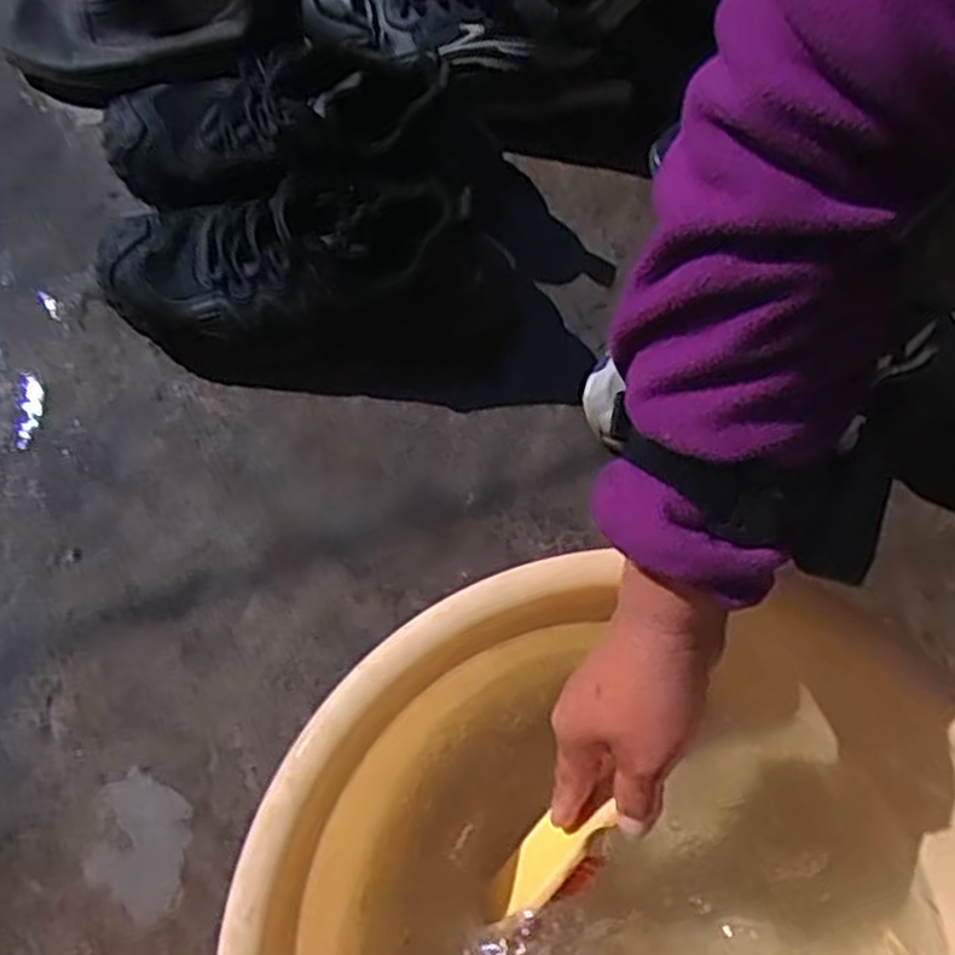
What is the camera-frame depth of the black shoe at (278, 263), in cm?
62.9
